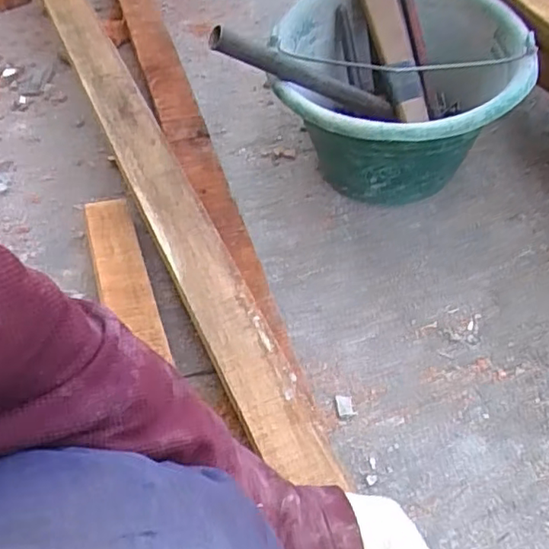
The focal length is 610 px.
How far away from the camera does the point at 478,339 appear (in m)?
0.59

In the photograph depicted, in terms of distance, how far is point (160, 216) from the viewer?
1.997 ft

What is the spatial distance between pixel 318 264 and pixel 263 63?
216 millimetres

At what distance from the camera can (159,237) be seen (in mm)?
591

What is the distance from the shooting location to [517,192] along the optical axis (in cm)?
69.5

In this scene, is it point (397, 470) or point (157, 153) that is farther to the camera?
point (157, 153)

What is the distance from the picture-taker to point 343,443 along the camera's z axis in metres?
0.55

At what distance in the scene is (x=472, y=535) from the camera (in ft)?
1.61

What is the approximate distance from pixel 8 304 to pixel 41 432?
0.202 ft

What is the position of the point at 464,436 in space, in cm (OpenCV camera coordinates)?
(16.9, 14.4, 54.0)

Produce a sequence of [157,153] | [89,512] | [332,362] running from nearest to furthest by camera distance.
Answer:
[89,512] < [332,362] < [157,153]

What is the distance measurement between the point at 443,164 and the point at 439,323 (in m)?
0.17

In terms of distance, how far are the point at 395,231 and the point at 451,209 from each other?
0.07m

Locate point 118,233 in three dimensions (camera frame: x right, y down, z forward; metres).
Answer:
(-0.169, -0.045, 0.662)

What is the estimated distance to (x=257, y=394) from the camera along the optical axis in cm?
49.3

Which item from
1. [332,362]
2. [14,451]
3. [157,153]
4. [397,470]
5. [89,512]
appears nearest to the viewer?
[89,512]

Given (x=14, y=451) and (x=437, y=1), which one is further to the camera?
(x=437, y=1)

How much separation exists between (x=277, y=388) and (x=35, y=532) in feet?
1.01

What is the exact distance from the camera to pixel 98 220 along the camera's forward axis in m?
0.67

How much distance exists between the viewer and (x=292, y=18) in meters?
0.66

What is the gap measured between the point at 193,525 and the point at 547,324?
488 mm

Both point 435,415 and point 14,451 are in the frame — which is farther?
point 435,415

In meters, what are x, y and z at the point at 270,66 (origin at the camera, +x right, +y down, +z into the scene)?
(-0.004, -0.198, 0.576)
